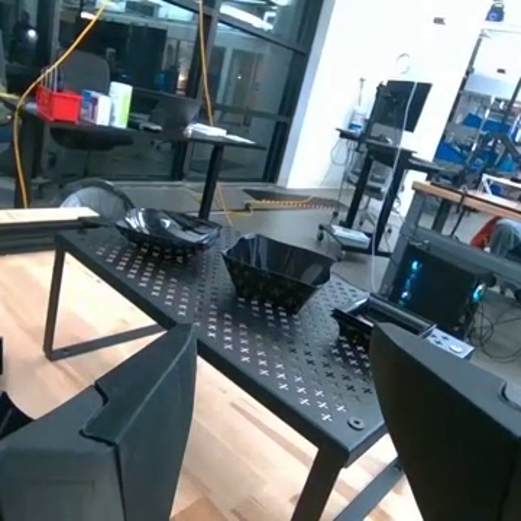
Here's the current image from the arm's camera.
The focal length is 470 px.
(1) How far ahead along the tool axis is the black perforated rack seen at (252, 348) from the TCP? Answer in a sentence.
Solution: In the pointing direction, the distance still to close between the jaws and the black perforated rack seen at (252, 348) is 7.1in.
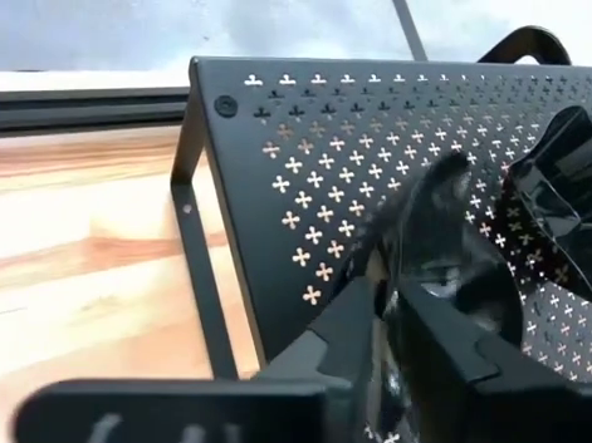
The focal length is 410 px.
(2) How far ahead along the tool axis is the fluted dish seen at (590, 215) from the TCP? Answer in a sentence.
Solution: In the pointing direction, the distance still to close between the jaws and the fluted dish seen at (590, 215) is 5.0in.
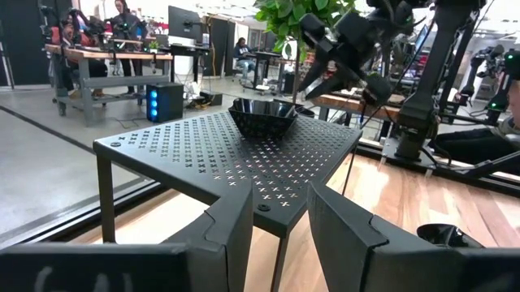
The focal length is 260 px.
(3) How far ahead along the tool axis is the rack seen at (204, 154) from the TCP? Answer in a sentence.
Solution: In the pointing direction, the distance still to close between the jaws and the rack seen at (204, 154) is 6.4in.
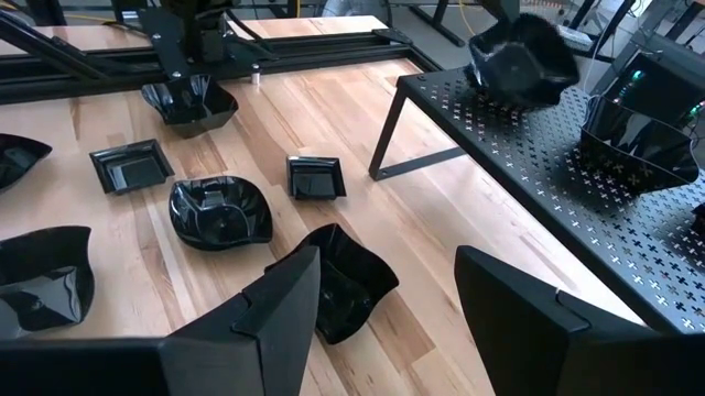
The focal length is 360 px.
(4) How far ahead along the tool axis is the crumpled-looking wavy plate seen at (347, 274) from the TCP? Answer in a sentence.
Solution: In the pointing direction, the distance still to close between the jaws and the crumpled-looking wavy plate seen at (347, 274) is 7.7in.
